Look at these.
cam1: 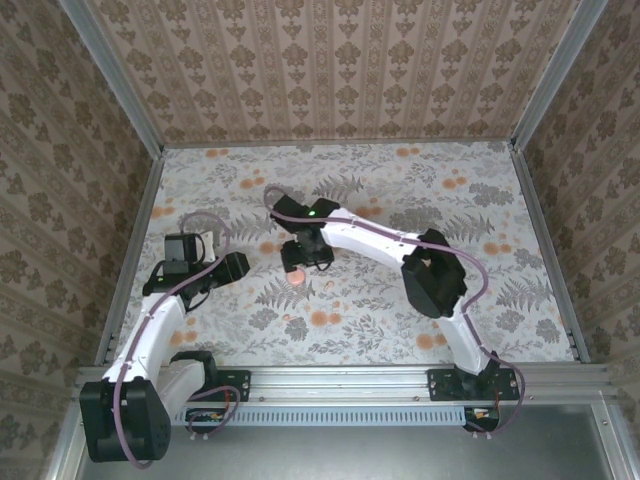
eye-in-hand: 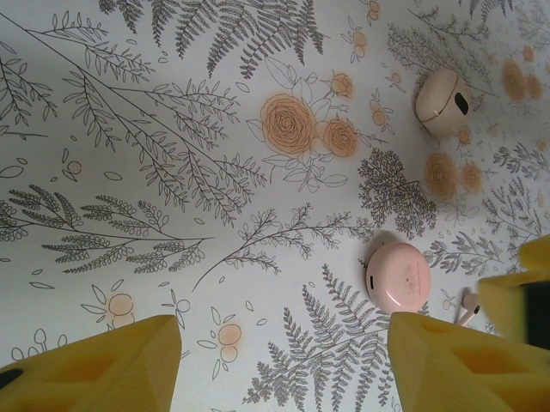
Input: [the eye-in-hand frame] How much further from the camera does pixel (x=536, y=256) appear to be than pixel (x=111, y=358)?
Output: around 0.138 meters
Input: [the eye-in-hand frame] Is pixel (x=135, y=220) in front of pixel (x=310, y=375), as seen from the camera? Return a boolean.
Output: true
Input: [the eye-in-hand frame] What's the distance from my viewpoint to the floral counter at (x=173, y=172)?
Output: around 0.176 meters
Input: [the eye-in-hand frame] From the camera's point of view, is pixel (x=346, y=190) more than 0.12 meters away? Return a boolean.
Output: true
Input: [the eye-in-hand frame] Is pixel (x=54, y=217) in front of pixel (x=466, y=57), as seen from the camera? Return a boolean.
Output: true
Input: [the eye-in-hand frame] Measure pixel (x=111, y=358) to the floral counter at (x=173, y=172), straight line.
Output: around 0.118 meters
